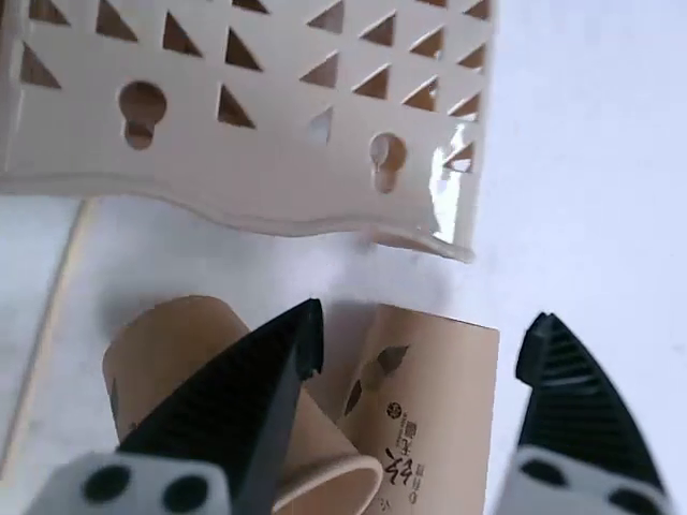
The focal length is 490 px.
### Is the point at [509, 399] out past 40 centimeters from the camera?
no

### How far away does the point at [555, 261] sit from the point where this was shot? Round it.
26 centimeters

### So how far is the point at [43, 427] from the point at [509, 399]? Round it.
22 centimeters

### For this image, determine the depth of the point at [603, 15]. Round it.
26 centimeters

### Estimate depth: the point at [160, 455]. Round it.
8 centimeters

### What is the distance between the point at [603, 15] and the point at [63, 275], measured point to point? Round it.
29 centimeters

### Estimate depth: the point at [63, 275]. Round it.
19 centimeters

### Where along the depth axis is the point at [43, 427], counting from the camera? Round it.
20 centimeters

